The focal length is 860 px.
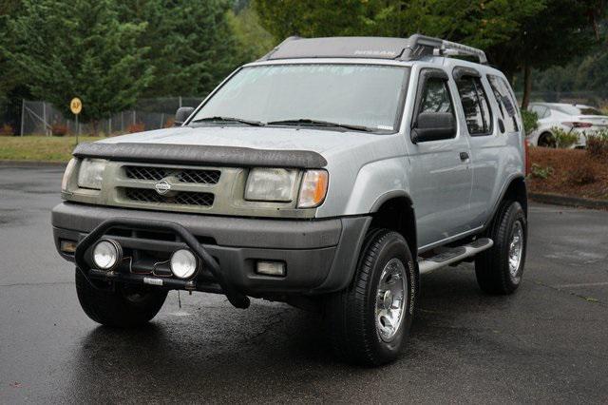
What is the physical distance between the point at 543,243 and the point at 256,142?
21.9ft

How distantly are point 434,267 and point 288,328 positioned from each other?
1.16 m

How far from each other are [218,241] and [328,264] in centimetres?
63

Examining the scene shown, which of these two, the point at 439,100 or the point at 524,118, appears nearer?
the point at 439,100

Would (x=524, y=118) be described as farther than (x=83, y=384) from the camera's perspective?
Yes

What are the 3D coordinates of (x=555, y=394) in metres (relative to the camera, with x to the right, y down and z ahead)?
(1.43, 1.09, 4.87)

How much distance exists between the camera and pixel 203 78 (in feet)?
192

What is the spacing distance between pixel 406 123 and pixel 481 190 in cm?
148

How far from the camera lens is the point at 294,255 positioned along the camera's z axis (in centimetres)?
468

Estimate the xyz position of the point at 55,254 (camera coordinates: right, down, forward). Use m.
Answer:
(-2.67, 0.56, 9.20)

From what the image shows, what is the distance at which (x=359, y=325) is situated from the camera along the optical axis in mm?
5082

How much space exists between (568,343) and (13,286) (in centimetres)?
464

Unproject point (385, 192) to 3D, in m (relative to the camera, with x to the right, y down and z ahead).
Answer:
(0.50, -0.06, 5.31)

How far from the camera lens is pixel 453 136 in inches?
260

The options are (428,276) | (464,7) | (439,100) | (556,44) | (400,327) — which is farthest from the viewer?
(556,44)

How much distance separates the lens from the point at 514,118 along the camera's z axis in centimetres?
814

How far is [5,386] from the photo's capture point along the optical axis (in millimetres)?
4805

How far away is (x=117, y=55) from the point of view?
40.3m

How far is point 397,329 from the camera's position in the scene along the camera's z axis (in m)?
5.54

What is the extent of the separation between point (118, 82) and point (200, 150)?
118 feet

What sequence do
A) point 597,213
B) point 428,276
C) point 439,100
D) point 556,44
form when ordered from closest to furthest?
1. point 439,100
2. point 428,276
3. point 597,213
4. point 556,44

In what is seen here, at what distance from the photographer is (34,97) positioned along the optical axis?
47.2 metres

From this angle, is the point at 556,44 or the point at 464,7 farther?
the point at 556,44
